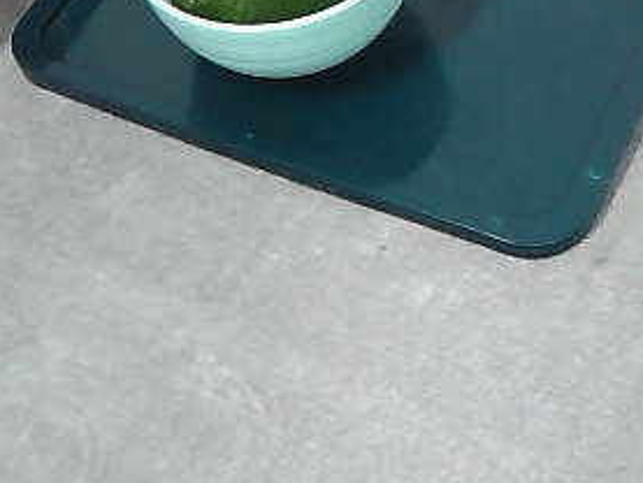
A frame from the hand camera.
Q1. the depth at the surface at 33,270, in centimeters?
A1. 41.2

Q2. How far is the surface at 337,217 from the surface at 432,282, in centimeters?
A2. 4.8

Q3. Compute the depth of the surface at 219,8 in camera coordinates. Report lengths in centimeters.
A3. 40.4

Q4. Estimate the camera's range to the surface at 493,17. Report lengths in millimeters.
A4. 444

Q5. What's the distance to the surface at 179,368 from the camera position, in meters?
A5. 0.380

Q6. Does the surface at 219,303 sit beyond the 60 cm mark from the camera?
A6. No

